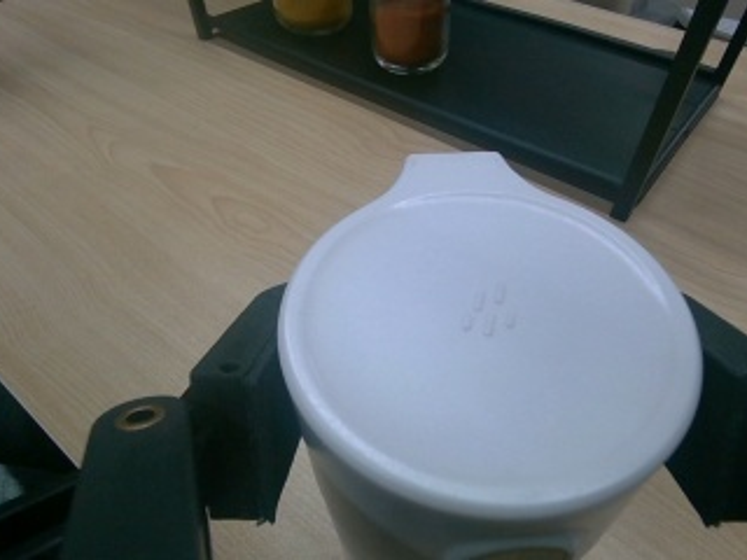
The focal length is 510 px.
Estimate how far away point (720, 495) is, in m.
0.074
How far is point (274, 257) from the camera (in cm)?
26.5
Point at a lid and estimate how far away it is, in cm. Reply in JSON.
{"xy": [489, 339], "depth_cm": 7.4}
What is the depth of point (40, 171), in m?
0.311
